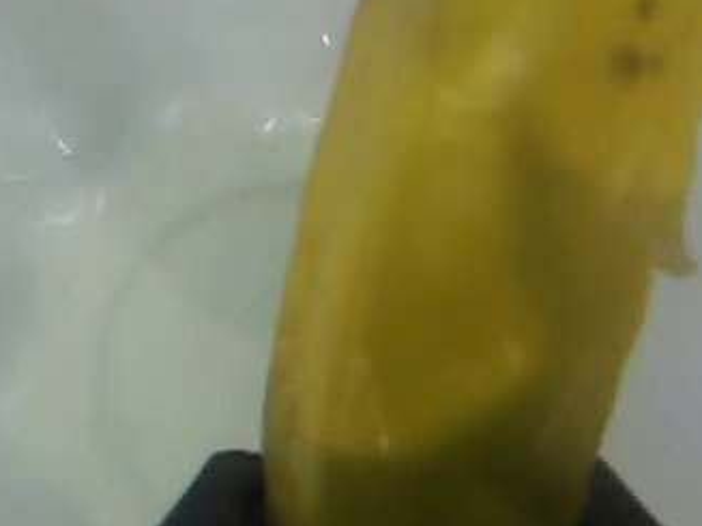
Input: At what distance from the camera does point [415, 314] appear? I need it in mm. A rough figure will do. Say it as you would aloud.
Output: ninety millimetres
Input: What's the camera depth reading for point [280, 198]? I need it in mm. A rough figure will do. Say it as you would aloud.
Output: two hundred forty-five millimetres
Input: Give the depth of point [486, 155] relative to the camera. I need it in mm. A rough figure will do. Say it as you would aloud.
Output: eighty-eight millimetres
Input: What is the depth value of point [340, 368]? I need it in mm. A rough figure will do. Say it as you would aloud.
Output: ninety-two millimetres
